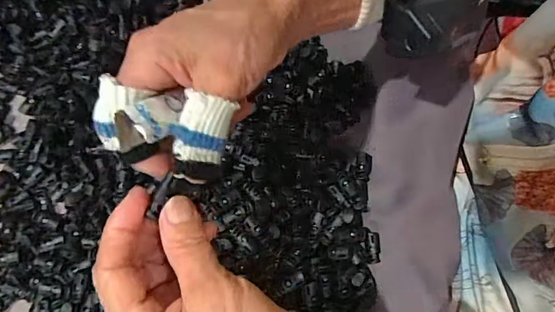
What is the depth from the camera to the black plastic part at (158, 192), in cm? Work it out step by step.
Opposite edges: (172, 173), (148, 217)
Actual size across the line of sight ≈ 2.5 cm
Apparent size = √((172 − 148)² + (217 − 173)²) = 50 px
Focal length ≈ 440 px
Depth = focal length × actual size ÷ apparent size = 440 × 2.5 ÷ 50 = 22.0 cm
